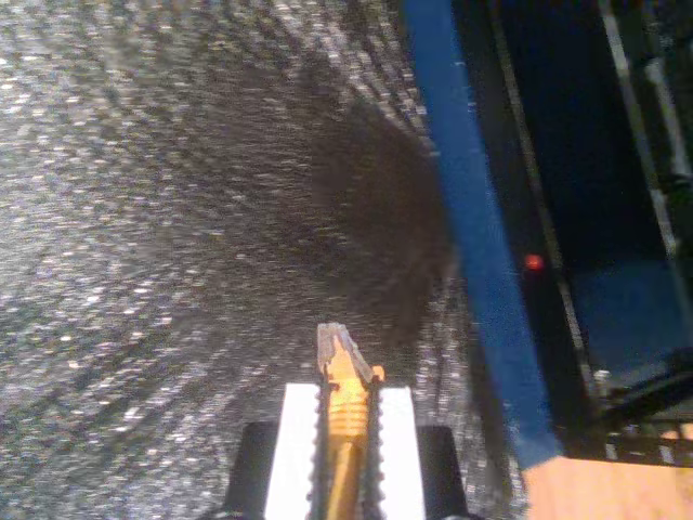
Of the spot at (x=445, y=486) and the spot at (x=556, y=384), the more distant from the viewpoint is the spot at (x=556, y=384).
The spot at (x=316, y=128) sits 0.409m from the camera.
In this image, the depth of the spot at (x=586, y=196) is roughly 0.521m.
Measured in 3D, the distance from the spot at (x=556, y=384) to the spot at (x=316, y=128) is 0.251m.
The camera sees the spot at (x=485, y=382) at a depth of 0.433m.
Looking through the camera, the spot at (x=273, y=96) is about 0.397m away.
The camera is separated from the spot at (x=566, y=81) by 0.506m.
